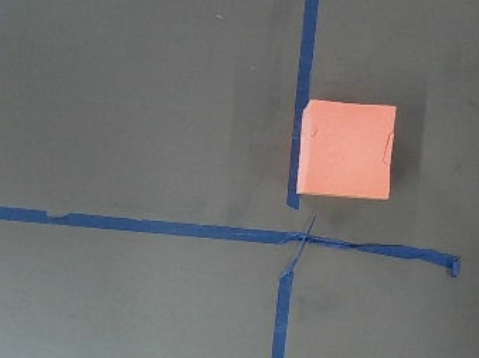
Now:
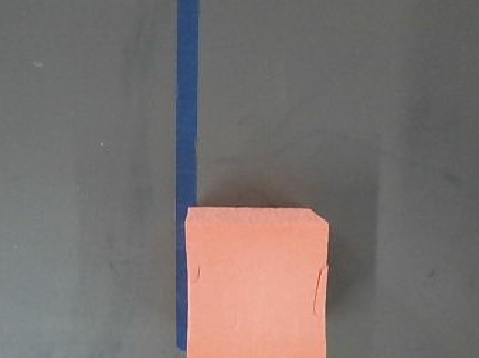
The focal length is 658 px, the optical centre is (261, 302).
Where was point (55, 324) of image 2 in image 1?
[211, 183]
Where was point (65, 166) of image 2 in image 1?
[229, 80]
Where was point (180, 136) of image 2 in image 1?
[302, 66]
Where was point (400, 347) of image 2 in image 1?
[434, 216]
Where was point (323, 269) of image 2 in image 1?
[391, 135]
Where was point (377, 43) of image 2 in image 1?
[429, 15]
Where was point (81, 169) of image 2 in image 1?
[238, 82]
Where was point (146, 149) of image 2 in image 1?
[280, 73]
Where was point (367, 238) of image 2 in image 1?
[416, 140]
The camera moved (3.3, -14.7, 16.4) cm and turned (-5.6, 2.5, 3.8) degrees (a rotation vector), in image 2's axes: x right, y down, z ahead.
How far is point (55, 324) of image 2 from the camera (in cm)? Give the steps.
Same point in image 1: (211, 183)
Lens distortion: small
Corrected for the turn = (211, 183) rotated by (5.6, -2.5, -3.8) degrees = (170, 119)
Disparity in y = 119 − 324 = -205 px
Pixels from centre = 119 − 302 = -183 px
Depth = (focal length × move down − pixels from centre × move ahead) / disparity = (658 × (-14.7) − (-183) × 16.4) / (-205) = (-9672.6 − (-3001.2)) / (-205) = -6671.4 / (-205) = 32.5 cm
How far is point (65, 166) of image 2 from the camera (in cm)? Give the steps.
Same point in image 1: (229, 80)
Lens distortion: small
Corrected for the turn = (229, 80) rotated by (5.6, -2.5, -3.8) degrees = (181, 8)
Disparity in y = 8 − 166 = -158 px
Pixels from centre = 8 − 302 = -294 px
Depth = (focal length × move down − pixels from centre × move ahead) / disparity = (658 × (-14.7) − (-294) × 16.4) / (-158) = (-9672.6 − (-4821.6)) / (-158) = -4851 / (-158) = 30.7 cm
